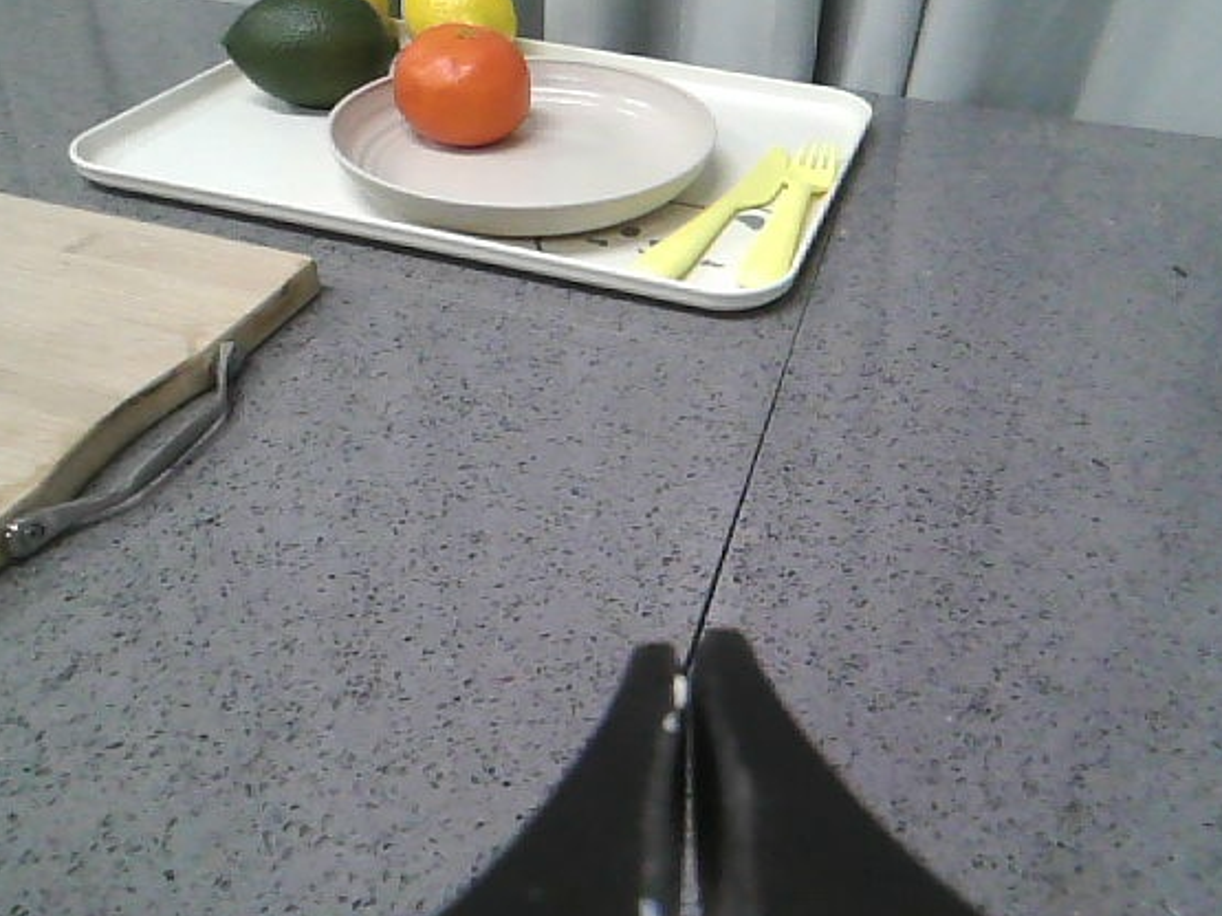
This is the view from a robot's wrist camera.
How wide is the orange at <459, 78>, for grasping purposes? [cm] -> About 7.0 centimeters.
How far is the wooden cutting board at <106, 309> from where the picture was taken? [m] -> 0.429 meters or so.
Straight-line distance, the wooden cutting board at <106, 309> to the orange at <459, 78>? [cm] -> Roughly 21.4 centimeters.
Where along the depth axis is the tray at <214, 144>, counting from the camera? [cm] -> Around 58.9 centimeters.
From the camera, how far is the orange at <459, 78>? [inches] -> It's about 21.9 inches away.
